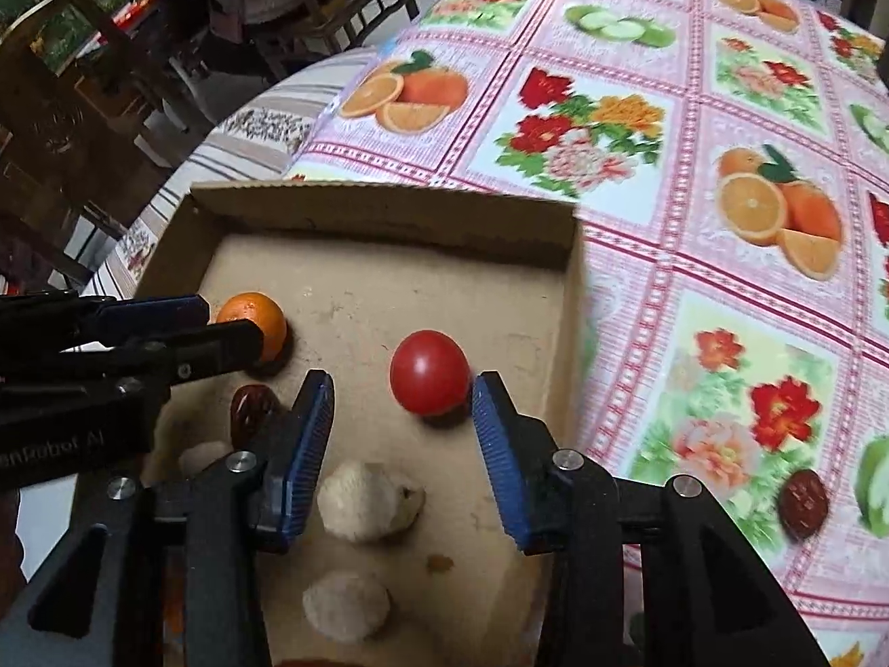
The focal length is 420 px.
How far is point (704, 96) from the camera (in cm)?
19.3
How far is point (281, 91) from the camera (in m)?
0.684
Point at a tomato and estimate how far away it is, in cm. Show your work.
Pixel: (428, 372)
Edges: (422, 422), (438, 331)
Apparent span = √((438 − 422)² + (422 − 331)²) = 92 px
Actual span ≈ 3.5 cm
Depth = focal length × actual span / apparent span = 420 × 3.5 / 92 = 16.0 cm
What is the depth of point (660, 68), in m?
0.212
